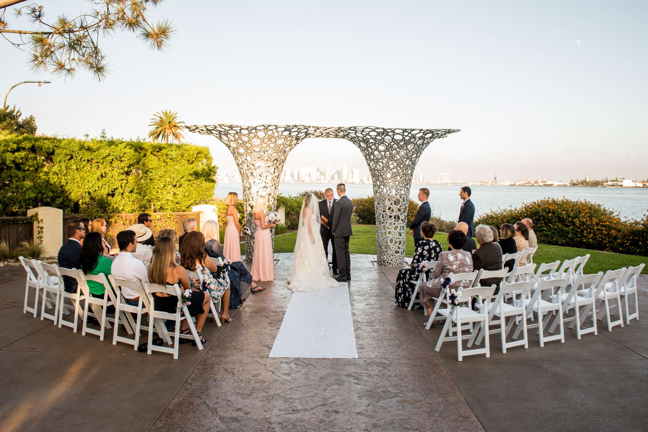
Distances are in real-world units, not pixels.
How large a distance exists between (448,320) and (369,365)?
1.14 meters

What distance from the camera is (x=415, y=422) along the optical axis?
3672 millimetres

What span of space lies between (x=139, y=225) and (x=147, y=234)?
24cm

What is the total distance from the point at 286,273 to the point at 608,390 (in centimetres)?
696

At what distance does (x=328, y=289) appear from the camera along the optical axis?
863cm

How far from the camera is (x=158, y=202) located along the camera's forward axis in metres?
15.1

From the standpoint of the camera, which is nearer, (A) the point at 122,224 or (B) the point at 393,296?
(B) the point at 393,296

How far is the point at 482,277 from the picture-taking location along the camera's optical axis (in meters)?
5.83

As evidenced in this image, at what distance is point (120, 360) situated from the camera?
15.9 ft

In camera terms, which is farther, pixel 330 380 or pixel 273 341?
pixel 273 341

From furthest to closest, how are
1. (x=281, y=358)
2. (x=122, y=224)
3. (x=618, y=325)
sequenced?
(x=122, y=224), (x=618, y=325), (x=281, y=358)

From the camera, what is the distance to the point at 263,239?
30.1 ft

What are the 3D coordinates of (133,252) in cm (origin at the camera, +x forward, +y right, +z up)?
(637, -278, -54)

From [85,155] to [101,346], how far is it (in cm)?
871

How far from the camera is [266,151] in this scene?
1066cm

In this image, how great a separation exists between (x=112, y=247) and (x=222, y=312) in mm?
7173

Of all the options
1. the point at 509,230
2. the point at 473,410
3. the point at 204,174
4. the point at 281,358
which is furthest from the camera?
the point at 204,174

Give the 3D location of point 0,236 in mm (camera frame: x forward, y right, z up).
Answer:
(10810, -8028, -504)

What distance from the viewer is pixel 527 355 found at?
5.21m

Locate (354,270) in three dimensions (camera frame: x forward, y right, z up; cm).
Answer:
(1084, 75, -133)

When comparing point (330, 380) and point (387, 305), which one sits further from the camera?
point (387, 305)

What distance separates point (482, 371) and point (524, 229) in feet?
14.4

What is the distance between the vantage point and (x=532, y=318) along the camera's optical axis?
6216 mm
